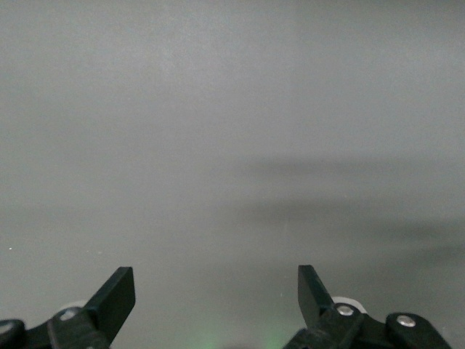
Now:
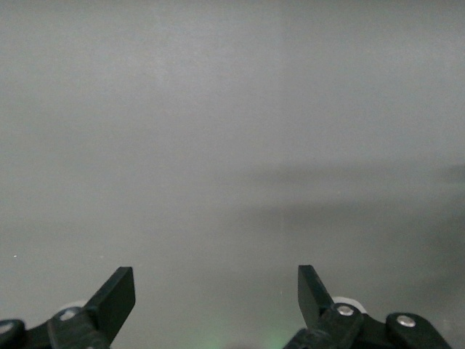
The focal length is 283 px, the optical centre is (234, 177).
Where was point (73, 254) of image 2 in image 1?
[71, 249]
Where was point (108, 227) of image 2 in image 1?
[107, 223]
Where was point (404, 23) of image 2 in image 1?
[423, 24]
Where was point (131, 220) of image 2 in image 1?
[131, 217]
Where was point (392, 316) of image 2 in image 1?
on the gripper
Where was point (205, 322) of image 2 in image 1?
[203, 321]
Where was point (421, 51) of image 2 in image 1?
[438, 54]
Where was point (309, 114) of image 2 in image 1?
[319, 115]
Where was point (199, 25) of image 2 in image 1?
[209, 17]
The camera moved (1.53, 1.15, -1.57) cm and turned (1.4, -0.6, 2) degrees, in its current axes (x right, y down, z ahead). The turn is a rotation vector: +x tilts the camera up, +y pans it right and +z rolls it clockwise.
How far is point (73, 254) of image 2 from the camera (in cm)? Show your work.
Same point in image 1: (71, 249)
Lens distortion: small
Without the rotation = (71, 249) rotated by (-1.4, 0.6, -2) degrees = (77, 262)
Shift in y = 262 - 254 = 8 px, too small to triangulate
Depth ≈ 59.4 cm
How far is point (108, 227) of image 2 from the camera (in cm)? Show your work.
Same point in image 1: (107, 223)
Lens distortion: small
Without the rotation = (107, 223) rotated by (-1.4, 0.6, -2) degrees = (112, 234)
Shift in y = 234 - 227 = 7 px, too small to triangulate
Depth ≈ 57.7 cm
